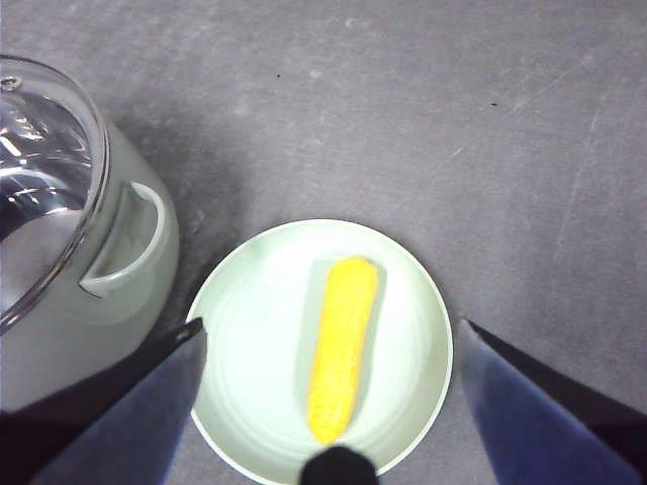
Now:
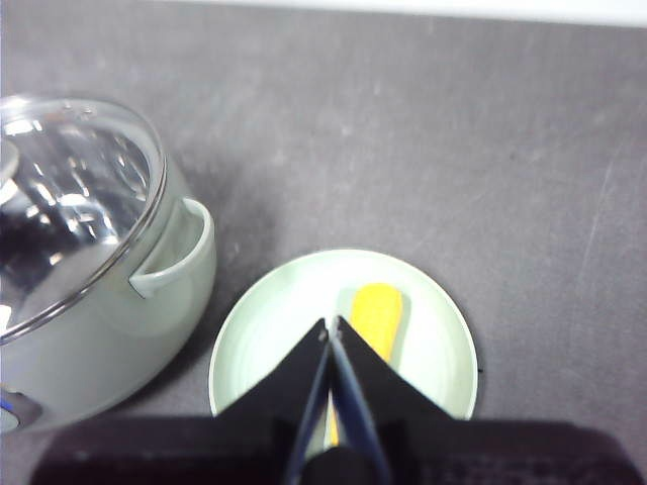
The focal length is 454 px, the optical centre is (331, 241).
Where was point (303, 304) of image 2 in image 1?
[275, 278]
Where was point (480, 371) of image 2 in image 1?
[455, 344]
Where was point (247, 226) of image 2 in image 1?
[210, 190]
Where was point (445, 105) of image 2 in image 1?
[423, 41]
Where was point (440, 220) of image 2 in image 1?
[417, 180]
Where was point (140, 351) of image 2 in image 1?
[102, 346]
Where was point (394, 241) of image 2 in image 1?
[369, 205]
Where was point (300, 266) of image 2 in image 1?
[270, 238]
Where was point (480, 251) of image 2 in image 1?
[458, 214]
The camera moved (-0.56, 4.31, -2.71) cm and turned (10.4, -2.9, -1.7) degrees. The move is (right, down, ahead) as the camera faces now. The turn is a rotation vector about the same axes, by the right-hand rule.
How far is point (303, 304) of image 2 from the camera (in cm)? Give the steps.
Same point in image 1: (275, 278)
Lens distortion: small
Corrected for the turn = (275, 278) rotated by (-10.4, 2.9, 1.7) degrees = (295, 361)
Parallax in y = 361 - 304 = 57 px
Pixels from centre = 361 - 241 = 120 px
Depth = (focal length × move down - pixels from centre × move ahead) / parallax = (454 × 4.31 - 120 × (-2.71)) / 57 = (1956.74 - (-325.2)) / 57 = 2281.94 / 57 = 40.0 cm
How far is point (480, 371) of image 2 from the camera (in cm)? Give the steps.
Same point in image 1: (455, 344)
Lens distortion: small
Corrected for the turn = (455, 344) rotated by (-10.4, 2.9, 1.7) degrees = (484, 442)
Parallax in y = 442 - 371 = 71 px
Pixels from centre = 442 - 241 = 201 px
Depth = (focal length × move down - pixels from centre × move ahead) / parallax = (454 × 4.31 - 201 × (-2.71)) / 71 = (1956.74 - (-544.71)) / 71 = 2501.45 / 71 = 35.2 cm
